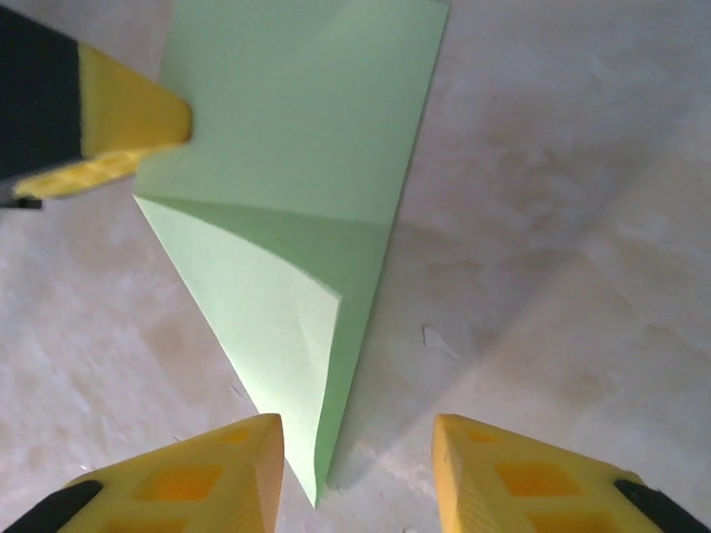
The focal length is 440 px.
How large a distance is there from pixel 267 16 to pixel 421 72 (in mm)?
73

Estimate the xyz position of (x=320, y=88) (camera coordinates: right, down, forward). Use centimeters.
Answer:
(-1.4, -7.3, 17.4)

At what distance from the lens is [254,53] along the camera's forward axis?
0.18m

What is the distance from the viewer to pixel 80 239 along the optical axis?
0.779 feet

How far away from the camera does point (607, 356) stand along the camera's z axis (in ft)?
0.44

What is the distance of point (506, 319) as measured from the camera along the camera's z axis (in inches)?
5.77

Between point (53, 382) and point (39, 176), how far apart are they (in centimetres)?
15.8

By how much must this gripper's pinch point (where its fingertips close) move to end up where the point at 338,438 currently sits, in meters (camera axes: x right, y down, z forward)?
(-0.007, 0.028, 0.073)

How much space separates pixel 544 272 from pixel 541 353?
1.04 inches

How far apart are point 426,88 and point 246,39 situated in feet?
0.26

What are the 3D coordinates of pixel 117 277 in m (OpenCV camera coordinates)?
(-0.123, 0.003, 0.224)

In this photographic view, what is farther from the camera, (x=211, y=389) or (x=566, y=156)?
(x=211, y=389)

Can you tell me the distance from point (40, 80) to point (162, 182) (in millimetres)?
51

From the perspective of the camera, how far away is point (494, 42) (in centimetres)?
15.2

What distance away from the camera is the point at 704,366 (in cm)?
12.4

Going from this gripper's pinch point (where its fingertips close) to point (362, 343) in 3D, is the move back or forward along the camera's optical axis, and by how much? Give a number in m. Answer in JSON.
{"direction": "forward", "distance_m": 0.074}

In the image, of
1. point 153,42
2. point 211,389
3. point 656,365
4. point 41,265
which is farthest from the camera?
point 41,265

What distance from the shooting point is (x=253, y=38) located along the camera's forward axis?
0.590ft

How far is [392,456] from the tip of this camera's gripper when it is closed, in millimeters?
76

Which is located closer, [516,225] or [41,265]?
[516,225]

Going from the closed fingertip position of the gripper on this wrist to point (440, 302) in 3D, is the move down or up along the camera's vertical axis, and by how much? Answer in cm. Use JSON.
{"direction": "up", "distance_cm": 2.4}

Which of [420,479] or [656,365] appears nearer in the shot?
[656,365]

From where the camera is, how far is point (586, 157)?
0.14 metres

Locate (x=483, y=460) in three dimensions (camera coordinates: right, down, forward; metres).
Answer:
(0.021, 0.030, 0.070)

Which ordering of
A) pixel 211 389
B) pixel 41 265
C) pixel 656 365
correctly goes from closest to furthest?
pixel 656 365, pixel 211 389, pixel 41 265

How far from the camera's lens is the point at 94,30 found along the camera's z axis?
0.790ft

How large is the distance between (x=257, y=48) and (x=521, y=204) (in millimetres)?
123
